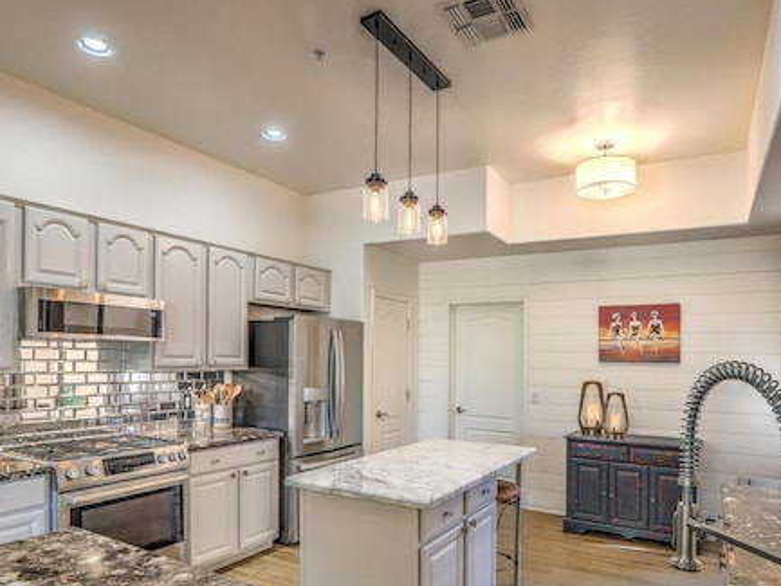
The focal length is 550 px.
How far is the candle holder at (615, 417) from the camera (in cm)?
461.3
